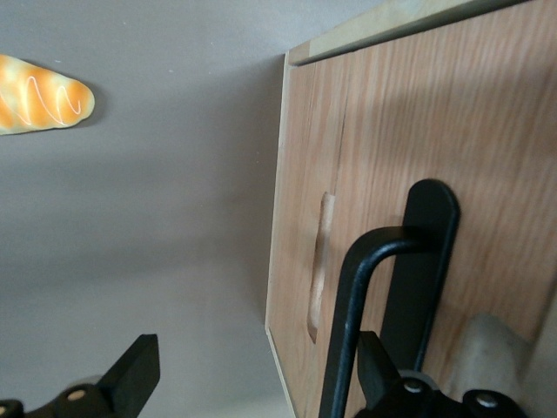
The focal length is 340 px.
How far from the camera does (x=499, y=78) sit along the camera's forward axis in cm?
10.3

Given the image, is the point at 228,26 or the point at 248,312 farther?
the point at 248,312

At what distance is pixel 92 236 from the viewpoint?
356mm

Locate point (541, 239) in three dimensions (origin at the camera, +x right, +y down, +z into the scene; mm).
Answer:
(71, 7, 92)

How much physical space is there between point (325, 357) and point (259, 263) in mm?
186

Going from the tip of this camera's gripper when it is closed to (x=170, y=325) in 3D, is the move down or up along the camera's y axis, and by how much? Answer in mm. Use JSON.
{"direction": "down", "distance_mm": 84}

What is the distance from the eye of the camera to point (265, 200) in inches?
15.42

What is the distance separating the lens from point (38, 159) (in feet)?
1.05

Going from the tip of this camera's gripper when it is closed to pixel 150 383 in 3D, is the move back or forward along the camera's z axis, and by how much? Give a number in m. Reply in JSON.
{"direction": "back", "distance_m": 0.026}

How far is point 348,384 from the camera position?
15.0 centimetres

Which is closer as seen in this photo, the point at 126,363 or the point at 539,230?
the point at 539,230

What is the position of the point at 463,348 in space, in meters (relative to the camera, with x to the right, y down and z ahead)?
(0.066, 0.048, 0.121)

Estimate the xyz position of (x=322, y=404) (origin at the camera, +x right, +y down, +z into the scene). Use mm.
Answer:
(21, 95, 167)

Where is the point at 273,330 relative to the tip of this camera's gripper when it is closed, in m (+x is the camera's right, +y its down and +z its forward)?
(0.003, 0.089, 0.245)

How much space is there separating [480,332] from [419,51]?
0.11 m

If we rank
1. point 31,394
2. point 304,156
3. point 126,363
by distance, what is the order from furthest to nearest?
point 31,394 → point 304,156 → point 126,363

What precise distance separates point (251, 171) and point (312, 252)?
0.466 feet

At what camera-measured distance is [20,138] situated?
0.31 metres

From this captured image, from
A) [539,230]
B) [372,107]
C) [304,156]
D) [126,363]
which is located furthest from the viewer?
[304,156]

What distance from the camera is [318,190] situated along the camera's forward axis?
25.9 centimetres

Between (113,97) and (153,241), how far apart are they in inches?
6.03

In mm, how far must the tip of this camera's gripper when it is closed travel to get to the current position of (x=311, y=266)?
122

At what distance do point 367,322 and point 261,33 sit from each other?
29.0 centimetres

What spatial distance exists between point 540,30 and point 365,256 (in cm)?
8.6

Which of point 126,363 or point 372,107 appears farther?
point 372,107

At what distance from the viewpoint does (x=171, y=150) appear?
13.72 inches

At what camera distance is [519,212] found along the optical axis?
9.8 centimetres
